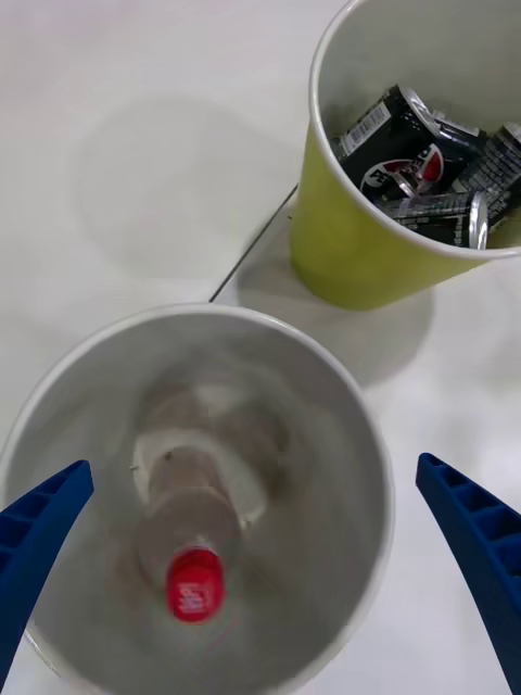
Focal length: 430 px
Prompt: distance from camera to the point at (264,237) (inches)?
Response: 19.3 in

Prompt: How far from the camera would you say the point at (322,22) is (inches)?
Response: 21.7 in

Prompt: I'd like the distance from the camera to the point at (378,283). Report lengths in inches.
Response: 13.4 in

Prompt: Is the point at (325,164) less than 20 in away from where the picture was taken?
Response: Yep

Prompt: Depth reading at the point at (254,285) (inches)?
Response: 19.0 in

